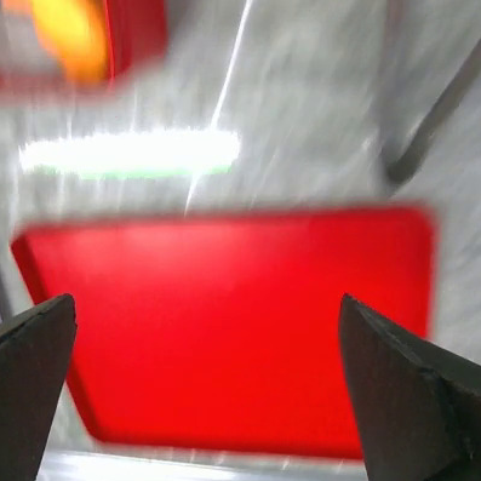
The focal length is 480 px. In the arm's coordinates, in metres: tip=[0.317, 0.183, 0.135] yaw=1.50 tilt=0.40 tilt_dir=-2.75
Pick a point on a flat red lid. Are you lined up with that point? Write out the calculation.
Flat red lid: at (236, 325)
Where the gripper would land: (256, 173)
Error right in the image: about -0.010 m
Error up in the image: about -0.104 m
Image right, in the arm's axes = (cos(yaw), sin(yaw)) = (cos(1.50), sin(1.50)) = (0.071, 0.997)
Image up, in the arm's axes = (-sin(yaw), cos(yaw)) = (-0.997, 0.071)
Move = error right * image right + error up * image up = -0.010 * (0.071, 0.997) + (-0.104) * (-0.997, 0.071) = (0.103, -0.017) m
Goal = tip + move = (0.317, 0.183) + (0.103, -0.017) = (0.420, 0.166) m
Length of the move = sqrt(0.103^2 + (-0.017)^2) = 0.104 m
Lined up (within 0.02 m)? 0.104 >= 0.02, so no
